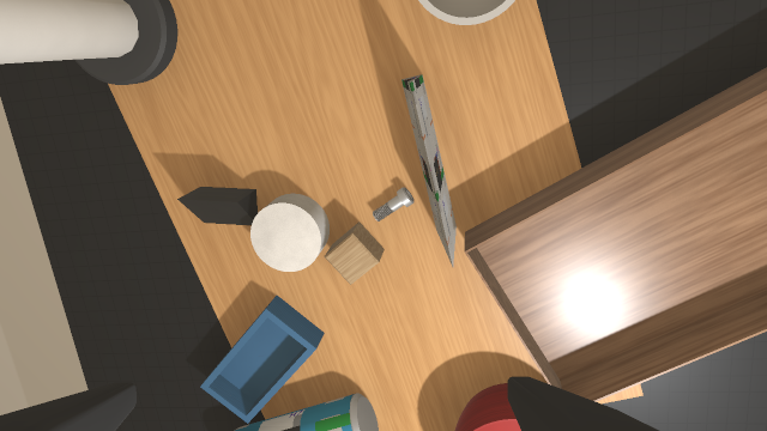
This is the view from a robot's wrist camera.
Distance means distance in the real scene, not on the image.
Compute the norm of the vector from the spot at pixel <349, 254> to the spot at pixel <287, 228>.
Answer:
~0.055 m
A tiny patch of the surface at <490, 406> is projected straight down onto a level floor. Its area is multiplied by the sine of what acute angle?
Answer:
~4 degrees
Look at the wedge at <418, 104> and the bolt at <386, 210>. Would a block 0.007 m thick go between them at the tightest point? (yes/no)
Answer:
yes
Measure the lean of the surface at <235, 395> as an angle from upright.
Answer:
~1 degree
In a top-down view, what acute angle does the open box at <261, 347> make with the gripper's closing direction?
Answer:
~50 degrees
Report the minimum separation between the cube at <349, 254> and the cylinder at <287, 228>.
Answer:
~0.005 m
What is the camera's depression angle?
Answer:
~71 degrees
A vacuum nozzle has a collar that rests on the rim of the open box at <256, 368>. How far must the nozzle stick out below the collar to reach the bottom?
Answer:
~0.022 m
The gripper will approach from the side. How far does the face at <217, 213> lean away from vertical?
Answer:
~39 degrees
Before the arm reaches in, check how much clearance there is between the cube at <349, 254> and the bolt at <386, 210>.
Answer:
~0.015 m
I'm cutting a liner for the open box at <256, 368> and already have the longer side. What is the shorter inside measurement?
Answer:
~0.044 m
